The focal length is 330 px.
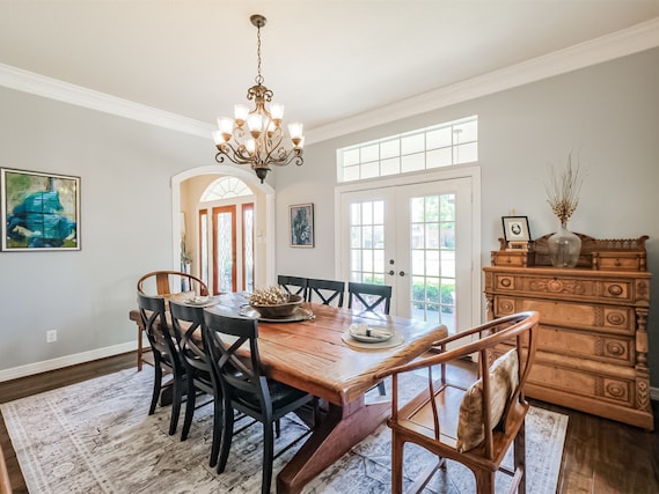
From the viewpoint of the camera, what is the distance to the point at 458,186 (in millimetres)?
3444

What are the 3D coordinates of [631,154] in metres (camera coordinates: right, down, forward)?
(2.36, -0.72, 2.60)

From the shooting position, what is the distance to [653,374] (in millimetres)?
2547

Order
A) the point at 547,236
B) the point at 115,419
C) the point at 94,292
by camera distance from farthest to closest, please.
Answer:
the point at 94,292 > the point at 547,236 > the point at 115,419

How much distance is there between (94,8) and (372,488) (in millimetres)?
3436

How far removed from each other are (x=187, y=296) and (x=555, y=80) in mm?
3744

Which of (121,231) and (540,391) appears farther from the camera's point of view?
(121,231)

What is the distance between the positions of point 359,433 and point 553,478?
105 centimetres

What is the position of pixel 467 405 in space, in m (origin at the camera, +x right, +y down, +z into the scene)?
(0.50, 0.58, 1.22)

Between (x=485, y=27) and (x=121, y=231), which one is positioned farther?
(x=121, y=231)

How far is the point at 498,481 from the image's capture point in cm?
177

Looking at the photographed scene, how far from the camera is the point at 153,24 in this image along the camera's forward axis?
7.98 feet

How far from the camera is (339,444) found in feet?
6.29

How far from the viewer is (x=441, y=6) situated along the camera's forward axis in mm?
2254

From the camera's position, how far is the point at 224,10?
2287 millimetres

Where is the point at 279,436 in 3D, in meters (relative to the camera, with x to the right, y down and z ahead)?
(-0.33, 1.24, 2.20)

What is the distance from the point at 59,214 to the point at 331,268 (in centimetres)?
305

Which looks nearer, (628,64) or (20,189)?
(628,64)

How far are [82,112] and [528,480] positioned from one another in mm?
4832

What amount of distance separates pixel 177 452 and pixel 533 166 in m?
3.55

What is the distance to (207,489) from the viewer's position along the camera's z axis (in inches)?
68.5

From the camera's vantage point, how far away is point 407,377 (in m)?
3.14

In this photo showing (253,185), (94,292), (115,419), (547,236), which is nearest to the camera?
(115,419)
